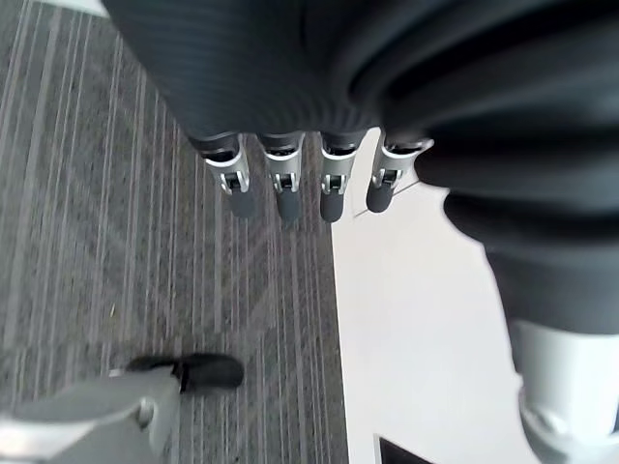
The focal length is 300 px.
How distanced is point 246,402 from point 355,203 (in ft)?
1.467

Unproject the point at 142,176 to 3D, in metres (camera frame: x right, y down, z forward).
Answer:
(-0.307, -0.129, 0.535)

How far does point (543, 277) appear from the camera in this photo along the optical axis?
0.062 metres

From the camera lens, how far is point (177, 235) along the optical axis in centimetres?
53.2

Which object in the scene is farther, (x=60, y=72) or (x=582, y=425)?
(x=60, y=72)

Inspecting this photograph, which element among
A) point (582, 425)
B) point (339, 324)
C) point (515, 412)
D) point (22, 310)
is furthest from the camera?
point (339, 324)

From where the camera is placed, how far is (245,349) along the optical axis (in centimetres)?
55.1

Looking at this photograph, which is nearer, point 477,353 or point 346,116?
point 346,116

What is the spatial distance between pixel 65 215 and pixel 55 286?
11.3 cm

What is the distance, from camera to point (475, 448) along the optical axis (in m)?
0.356

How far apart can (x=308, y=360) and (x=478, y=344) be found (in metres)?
0.329

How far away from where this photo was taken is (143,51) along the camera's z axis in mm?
62

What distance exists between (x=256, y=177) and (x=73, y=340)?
40.2 centimetres

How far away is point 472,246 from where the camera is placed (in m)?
0.377

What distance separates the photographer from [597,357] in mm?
63

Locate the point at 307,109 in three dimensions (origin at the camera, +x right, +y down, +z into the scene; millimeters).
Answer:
(-2, -35, 77)

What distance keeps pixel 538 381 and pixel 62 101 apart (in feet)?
2.341

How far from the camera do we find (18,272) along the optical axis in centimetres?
44.5

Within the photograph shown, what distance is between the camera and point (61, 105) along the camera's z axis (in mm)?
510

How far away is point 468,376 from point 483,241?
1.215 ft

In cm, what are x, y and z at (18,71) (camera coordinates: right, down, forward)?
(-50.0, -30.0, 49.8)

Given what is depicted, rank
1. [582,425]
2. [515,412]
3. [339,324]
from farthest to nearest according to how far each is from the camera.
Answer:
1. [339,324]
2. [515,412]
3. [582,425]
